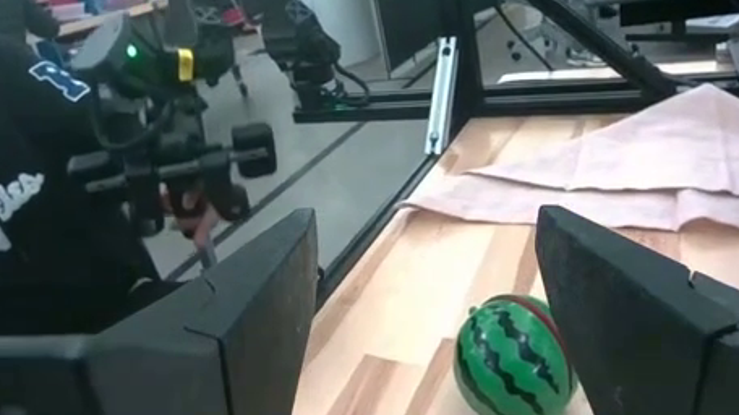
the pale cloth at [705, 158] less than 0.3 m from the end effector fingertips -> Nope.
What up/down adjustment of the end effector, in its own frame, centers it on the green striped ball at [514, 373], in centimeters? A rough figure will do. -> The gripper's vertical error to the green striped ball at [514, 373], expressed in its own frame, is 13 cm down.
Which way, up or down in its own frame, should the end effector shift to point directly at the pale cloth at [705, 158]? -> To aim directly at the pale cloth at [705, 158], the end effector must shift, in its own frame, down.
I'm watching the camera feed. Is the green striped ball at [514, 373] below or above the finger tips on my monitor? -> The green striped ball at [514, 373] appears below the finger tips in the image.
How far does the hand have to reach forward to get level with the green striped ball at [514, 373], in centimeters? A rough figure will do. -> Ignoring sideways offset, the green striped ball at [514, 373] is ahead of the fingertips along the tool axis by 9 cm.
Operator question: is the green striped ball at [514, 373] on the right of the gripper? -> Yep.
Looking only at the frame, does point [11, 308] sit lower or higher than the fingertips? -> Point [11, 308] is lower in the frame.
